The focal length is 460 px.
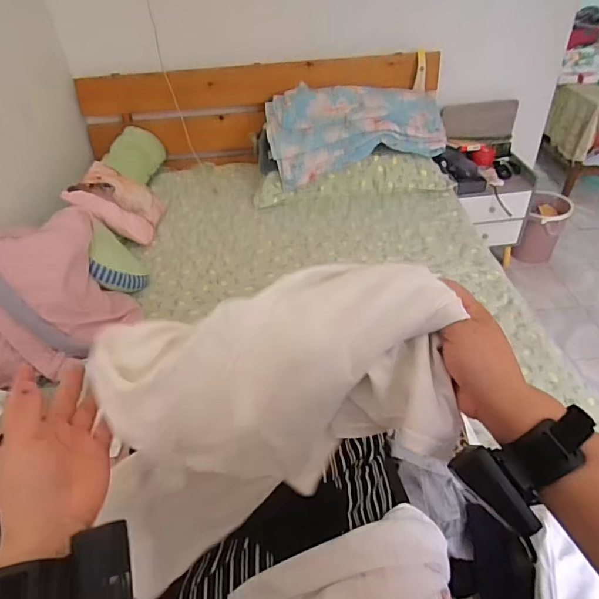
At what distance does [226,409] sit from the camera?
40.2 cm

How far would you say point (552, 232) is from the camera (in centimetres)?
207.3

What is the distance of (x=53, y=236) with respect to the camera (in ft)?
3.751

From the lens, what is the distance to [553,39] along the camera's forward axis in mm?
1837

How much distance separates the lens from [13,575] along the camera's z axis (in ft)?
0.976

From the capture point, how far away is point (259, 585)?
0.512m

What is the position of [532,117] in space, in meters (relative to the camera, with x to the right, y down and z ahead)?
(1.026, -0.798, 2.010)

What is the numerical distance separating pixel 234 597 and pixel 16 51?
6.014ft

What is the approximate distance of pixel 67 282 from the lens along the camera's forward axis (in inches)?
44.84

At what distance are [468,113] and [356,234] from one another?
1.021 meters

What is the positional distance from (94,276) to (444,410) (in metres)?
1.102

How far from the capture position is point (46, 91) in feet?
5.606

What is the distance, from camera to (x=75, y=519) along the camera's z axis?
336mm

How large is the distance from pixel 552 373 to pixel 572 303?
1190mm

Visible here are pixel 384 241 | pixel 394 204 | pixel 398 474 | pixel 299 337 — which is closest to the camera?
pixel 299 337

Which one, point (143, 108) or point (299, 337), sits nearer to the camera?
point (299, 337)

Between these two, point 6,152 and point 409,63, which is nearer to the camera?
point 6,152

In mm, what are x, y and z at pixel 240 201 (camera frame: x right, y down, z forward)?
(-231, -383, 1792)

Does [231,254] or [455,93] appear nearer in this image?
[231,254]

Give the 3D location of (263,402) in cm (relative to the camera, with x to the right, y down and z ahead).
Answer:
(-3.1, 9.0, 39.7)

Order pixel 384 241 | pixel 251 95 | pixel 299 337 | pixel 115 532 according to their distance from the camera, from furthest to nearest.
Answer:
pixel 251 95, pixel 384 241, pixel 299 337, pixel 115 532

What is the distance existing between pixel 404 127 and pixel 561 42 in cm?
86.3

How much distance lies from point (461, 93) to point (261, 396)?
7.289 ft
